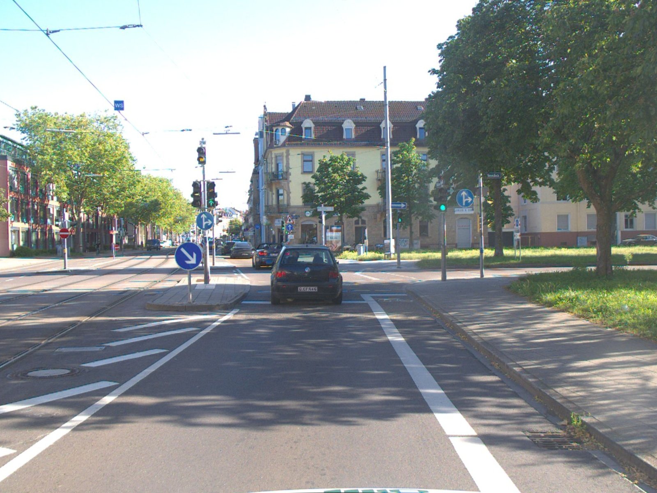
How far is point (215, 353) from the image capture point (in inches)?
353

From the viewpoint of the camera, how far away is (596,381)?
6.74 meters

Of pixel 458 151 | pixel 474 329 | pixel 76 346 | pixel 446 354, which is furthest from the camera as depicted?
pixel 458 151

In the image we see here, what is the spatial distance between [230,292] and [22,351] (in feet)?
27.7

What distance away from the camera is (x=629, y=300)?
38.8ft

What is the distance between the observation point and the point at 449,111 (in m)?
17.4

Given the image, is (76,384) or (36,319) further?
(36,319)

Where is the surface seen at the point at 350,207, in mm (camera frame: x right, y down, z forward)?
(1952, -3338, 59774)

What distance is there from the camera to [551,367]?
7.57 m

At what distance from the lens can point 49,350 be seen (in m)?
9.44

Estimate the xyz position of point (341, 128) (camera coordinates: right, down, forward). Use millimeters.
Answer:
(1418, -12752, 75163)

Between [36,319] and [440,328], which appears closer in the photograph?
[440,328]

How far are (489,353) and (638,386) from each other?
9.30 feet

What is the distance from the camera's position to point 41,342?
10102 millimetres

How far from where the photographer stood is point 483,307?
1348 centimetres

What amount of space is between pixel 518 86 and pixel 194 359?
1081 cm

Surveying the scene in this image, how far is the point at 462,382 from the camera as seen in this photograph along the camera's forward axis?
23.8 feet

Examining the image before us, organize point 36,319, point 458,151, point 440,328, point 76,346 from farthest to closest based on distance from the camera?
point 458,151, point 36,319, point 440,328, point 76,346

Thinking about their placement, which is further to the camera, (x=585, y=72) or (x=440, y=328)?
(x=440, y=328)

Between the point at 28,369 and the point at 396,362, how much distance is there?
4480 millimetres

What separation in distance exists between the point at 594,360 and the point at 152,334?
667cm

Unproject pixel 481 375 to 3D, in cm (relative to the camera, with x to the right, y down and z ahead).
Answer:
(176, 142, 762)

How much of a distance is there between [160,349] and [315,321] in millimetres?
3658
